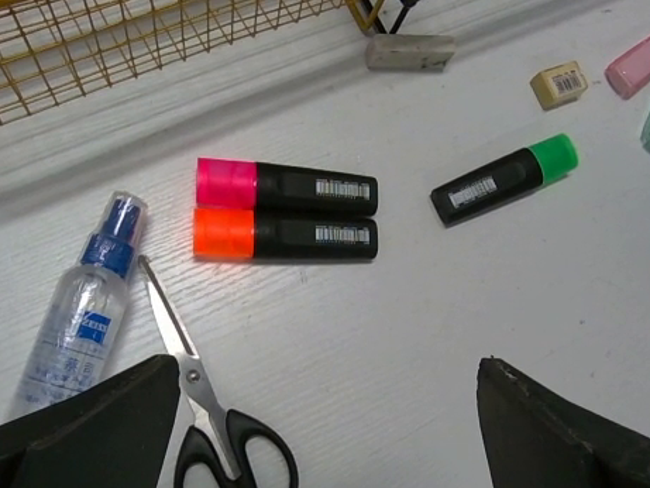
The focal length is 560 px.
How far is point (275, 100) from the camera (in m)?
0.334
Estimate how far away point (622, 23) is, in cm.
41.1
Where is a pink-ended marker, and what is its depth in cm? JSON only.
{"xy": [244, 185], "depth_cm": 30.4}
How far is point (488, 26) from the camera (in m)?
0.381
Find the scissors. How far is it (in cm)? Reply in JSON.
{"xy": [219, 435], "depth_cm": 29.8}
